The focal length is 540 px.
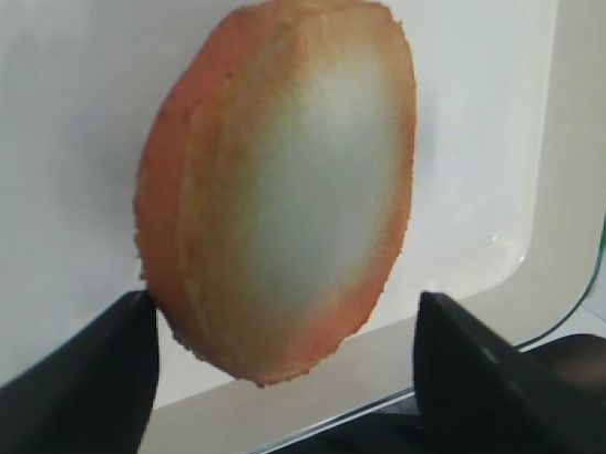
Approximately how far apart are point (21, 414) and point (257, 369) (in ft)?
0.179

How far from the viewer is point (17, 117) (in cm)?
13.0

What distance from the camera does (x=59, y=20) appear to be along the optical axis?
123 mm

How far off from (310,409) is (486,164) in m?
0.106

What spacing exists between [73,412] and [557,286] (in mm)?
193

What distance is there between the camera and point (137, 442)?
109 millimetres

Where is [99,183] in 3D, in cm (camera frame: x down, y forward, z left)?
(-1.2, 14.5, 5.5)

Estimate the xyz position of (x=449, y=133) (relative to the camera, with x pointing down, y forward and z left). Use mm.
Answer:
(-32, 185, -50)

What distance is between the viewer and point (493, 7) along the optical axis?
16.9 centimetres

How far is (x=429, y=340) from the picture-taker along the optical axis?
4.39 inches

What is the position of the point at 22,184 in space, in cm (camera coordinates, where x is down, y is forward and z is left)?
(-1.1, 13.8, 7.2)

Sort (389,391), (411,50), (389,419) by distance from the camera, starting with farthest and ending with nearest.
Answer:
(389,419), (389,391), (411,50)

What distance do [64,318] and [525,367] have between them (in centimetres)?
12.7

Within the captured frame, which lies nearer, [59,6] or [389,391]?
[59,6]

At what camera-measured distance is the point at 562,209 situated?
208mm

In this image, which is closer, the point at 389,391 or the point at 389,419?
the point at 389,391

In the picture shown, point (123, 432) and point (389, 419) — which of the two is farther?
point (389, 419)

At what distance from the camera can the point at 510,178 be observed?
0.673 ft

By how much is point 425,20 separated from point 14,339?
15.2 centimetres

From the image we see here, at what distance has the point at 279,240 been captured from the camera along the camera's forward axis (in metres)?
0.111

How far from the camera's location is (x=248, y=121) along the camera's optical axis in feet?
0.318

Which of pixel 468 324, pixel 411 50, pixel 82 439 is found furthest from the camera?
pixel 411 50

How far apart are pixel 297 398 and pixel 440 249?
2.96 inches
